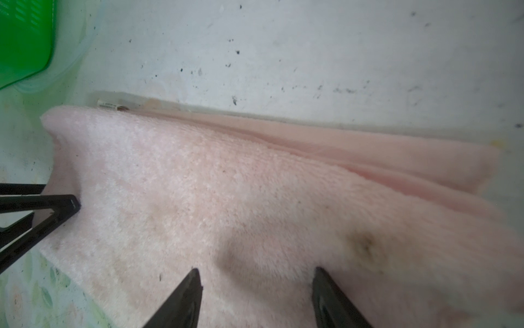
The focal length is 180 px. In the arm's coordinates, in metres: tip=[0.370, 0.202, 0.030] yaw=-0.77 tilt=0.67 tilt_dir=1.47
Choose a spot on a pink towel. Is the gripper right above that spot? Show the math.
Pink towel: at (253, 201)
Spot straight below the gripper: (261, 271)
Offset right in the picture ≈ -0.003 m
Offset up in the picture ≈ 0.036 m
Picture right, in the arm's axes = (cos(yaw), sin(yaw)) = (cos(-0.77), sin(-0.77)) = (0.718, -0.696)
Picture up, in the arm's axes = (-sin(yaw), cos(yaw)) = (0.696, 0.718)
Move = offset right × picture right + offset up × picture up = -0.003 × (0.718, -0.696) + 0.036 × (0.696, 0.718) = (0.023, 0.028) m
New position = tip + move = (0.370, 0.202) + (0.023, 0.028) = (0.393, 0.230) m
Distance to move = √(0.023² + 0.028²) = 0.036 m
Lined up (within 0.02 m)? 0.036 ≥ 0.02, so no
